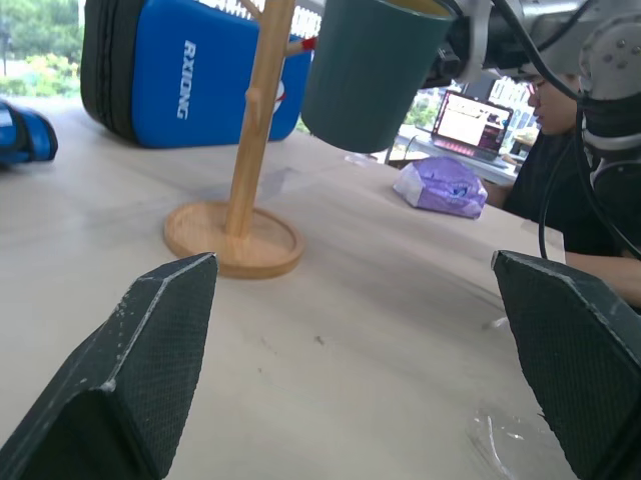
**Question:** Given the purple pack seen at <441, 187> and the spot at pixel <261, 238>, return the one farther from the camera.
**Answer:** the purple pack seen at <441, 187>

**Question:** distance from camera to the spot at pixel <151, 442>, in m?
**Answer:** approximately 0.064 m

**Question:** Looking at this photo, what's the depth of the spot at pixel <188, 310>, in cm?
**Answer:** approximately 8.1 cm

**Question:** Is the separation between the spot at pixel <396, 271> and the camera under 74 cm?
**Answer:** yes

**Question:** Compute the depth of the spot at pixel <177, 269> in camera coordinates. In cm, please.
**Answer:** approximately 8.0 cm

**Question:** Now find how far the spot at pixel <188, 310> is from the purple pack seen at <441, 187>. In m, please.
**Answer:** approximately 0.541 m

